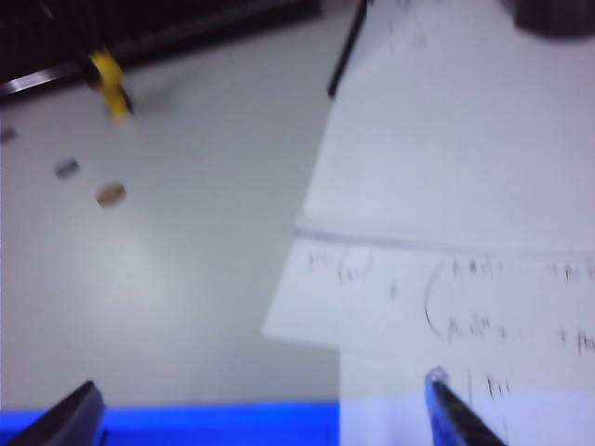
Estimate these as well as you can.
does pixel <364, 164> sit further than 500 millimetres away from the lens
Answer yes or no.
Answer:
no
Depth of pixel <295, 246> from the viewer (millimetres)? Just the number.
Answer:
236
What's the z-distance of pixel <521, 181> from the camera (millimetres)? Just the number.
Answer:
233
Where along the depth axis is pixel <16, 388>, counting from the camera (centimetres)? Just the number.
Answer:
21.4
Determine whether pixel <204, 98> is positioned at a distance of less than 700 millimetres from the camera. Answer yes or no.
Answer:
yes
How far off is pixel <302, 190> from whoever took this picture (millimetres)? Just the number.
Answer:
264
